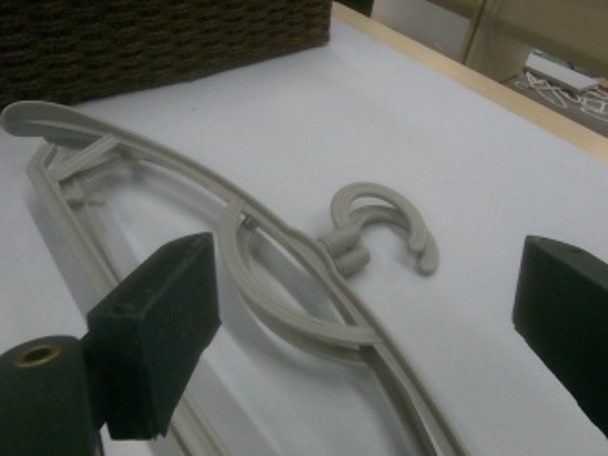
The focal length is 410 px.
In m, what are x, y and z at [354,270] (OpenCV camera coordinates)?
(0.030, 0.025, 0.238)

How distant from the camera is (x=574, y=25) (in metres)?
1.388

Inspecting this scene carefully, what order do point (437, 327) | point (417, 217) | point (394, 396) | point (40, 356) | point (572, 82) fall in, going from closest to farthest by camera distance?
point (40, 356)
point (394, 396)
point (437, 327)
point (417, 217)
point (572, 82)

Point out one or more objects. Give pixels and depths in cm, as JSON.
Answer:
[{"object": "hook", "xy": [405, 211], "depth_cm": 27.1}]

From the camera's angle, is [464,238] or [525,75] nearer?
[464,238]

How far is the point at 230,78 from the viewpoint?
0.409 m

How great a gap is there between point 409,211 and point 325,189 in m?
0.065

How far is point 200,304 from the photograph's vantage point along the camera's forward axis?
0.087m

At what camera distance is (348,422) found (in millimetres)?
186

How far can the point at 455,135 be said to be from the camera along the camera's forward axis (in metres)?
0.370

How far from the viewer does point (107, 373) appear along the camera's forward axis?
0.067 m

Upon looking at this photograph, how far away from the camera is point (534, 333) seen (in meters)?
0.090

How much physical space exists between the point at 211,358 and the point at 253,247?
0.075 meters

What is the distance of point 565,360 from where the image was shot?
81 millimetres

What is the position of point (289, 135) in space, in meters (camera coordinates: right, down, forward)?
(-0.011, -0.077, 0.348)

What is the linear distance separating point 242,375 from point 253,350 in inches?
0.54

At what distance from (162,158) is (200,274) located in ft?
0.695

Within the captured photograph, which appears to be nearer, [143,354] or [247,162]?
[143,354]
